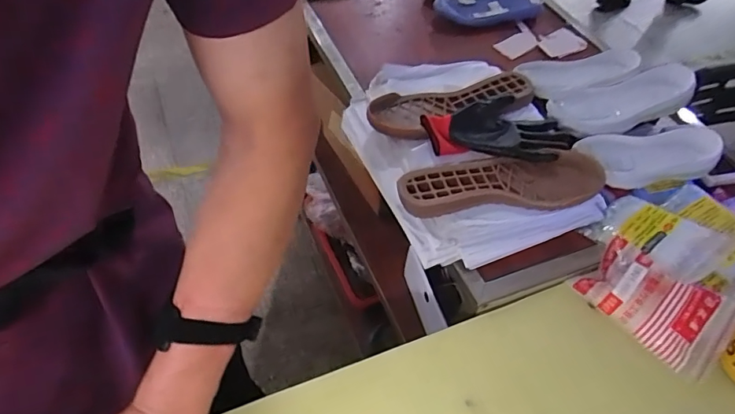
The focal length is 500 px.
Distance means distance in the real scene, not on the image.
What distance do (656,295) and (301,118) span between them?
48.5 centimetres

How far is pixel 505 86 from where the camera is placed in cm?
79.6

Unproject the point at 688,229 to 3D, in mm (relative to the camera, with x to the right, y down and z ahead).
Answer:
(435, 30, 675)

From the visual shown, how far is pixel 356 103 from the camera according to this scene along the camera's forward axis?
0.803m

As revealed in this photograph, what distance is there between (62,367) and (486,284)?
17.75 inches

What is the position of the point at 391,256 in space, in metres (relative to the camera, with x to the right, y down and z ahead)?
(0.049, 0.101, 1.009)

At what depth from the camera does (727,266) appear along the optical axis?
66.2 centimetres

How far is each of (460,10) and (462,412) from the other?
0.794m

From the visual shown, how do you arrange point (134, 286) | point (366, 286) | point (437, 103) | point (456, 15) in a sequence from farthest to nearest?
point (366, 286) → point (456, 15) → point (437, 103) → point (134, 286)

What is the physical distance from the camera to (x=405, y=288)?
965 millimetres

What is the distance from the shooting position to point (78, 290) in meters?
0.370

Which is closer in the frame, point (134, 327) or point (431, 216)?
point (134, 327)

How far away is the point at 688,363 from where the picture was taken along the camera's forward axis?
24.55 inches

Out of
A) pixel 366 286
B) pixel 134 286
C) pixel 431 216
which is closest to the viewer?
pixel 134 286

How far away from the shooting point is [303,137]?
368mm

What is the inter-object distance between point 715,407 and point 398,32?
883 millimetres

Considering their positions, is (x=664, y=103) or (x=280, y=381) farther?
(x=280, y=381)

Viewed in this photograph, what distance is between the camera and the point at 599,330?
0.594 meters

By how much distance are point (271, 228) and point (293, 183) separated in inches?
1.45

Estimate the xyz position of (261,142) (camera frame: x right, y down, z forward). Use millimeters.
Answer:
(-73, -44, 343)

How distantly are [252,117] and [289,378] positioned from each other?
1074 millimetres

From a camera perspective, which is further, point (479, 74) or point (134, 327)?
point (479, 74)

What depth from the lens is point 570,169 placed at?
0.679m
